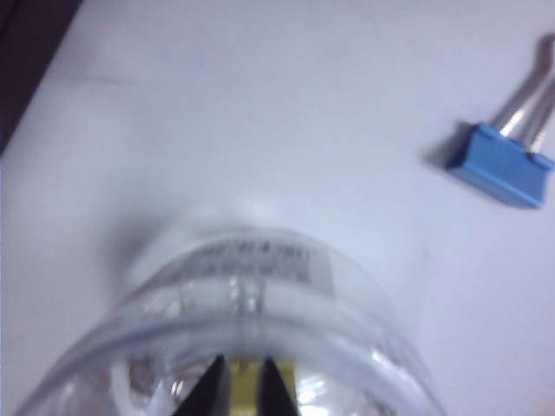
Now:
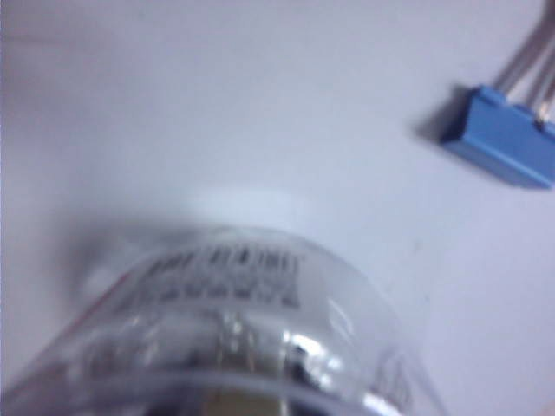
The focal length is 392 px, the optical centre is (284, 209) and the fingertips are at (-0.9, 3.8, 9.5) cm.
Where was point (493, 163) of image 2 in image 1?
[491, 186]
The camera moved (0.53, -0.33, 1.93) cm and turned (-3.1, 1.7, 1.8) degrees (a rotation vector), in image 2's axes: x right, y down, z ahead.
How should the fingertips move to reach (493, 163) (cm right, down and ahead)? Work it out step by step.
In image 1: (491, 186)
Lens distortion: small
Without the rotation = (491, 186) rotated by (3.1, -1.7, -1.8) degrees = (476, 159)
Disparity in x = 476 - 493 = -17 px
Pixels from centre = 476 - 284 = 192 px
Depth = (focal length * move right - pixels from centre * move ahead) / disparity = (392 * 0.53 - 192 * 1.93) / (-17) = (207.76 - 370.56) / (-17) = -162.8 / (-17) = 9.6 cm
Right of the camera = (x - centre x) * depth / focal length = (493 - 284) * 9.6 / 392 = 5.1 cm
Down from the camera = (y - centre y) * depth / focal length = (163 - 209) * 9.6 / 392 = -1.1 cm
From the fingertips = (right, down, depth) - fingertips = (5.1, -1.1, 9.6) - (-0.9, 3.8, 9.5) = (6.0, -4.9, 0.1) cm
If I closed now, would that point be between the fingertips? no
